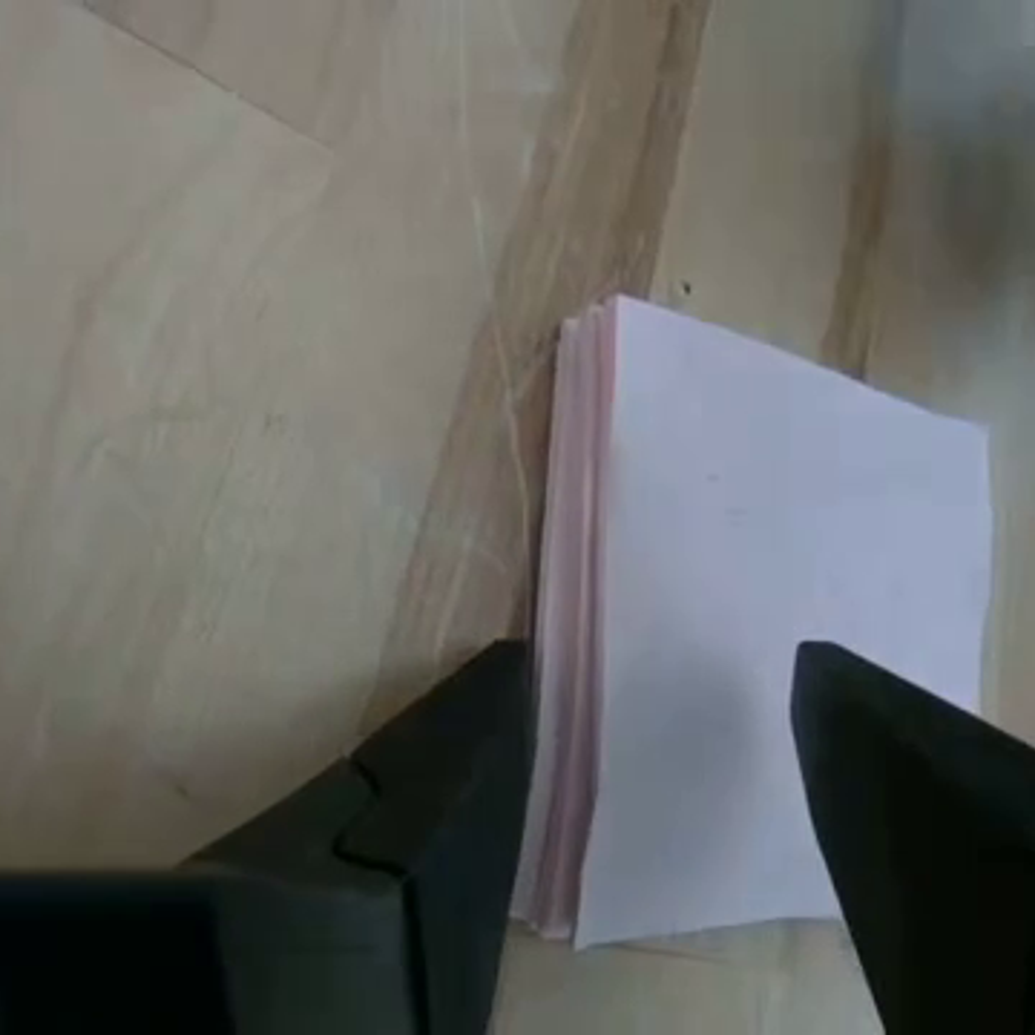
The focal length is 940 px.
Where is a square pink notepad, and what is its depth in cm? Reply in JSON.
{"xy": [771, 590], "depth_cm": 12.7}
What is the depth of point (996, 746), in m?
0.078
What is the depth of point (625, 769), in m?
0.110
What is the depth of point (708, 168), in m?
0.140
